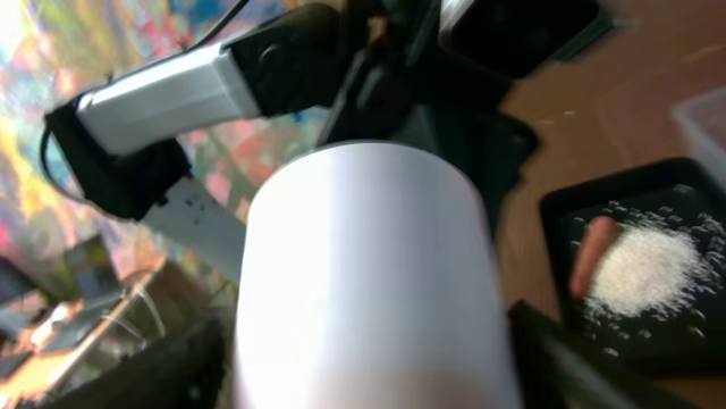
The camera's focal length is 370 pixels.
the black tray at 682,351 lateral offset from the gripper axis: 300 mm right
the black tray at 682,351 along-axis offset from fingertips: 183 mm
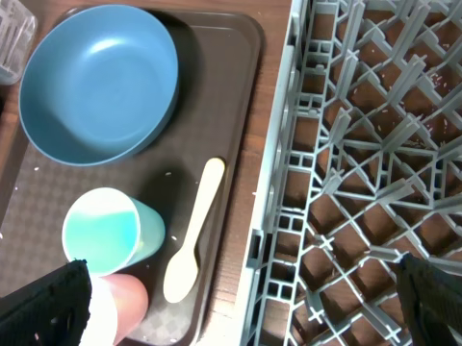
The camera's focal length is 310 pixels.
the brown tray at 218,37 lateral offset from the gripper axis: 28 mm left
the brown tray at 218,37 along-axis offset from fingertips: 358 mm
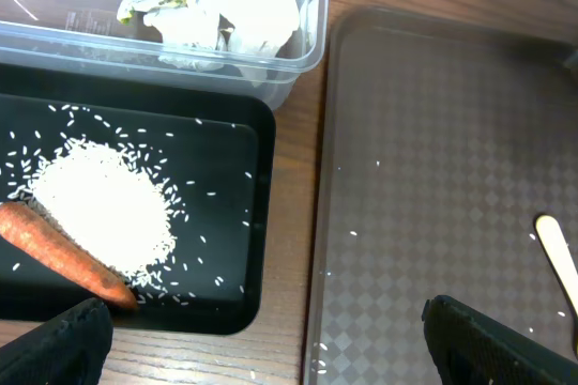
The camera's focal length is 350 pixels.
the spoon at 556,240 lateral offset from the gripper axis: 279 mm right
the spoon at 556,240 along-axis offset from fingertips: 207 mm
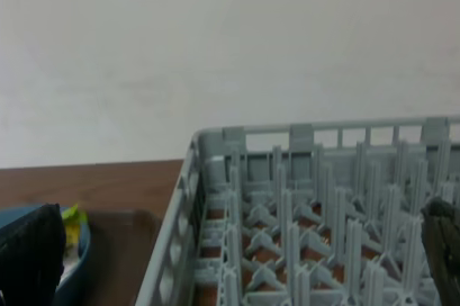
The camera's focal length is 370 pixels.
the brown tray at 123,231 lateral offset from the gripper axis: 146 mm left
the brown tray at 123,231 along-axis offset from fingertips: 281 mm
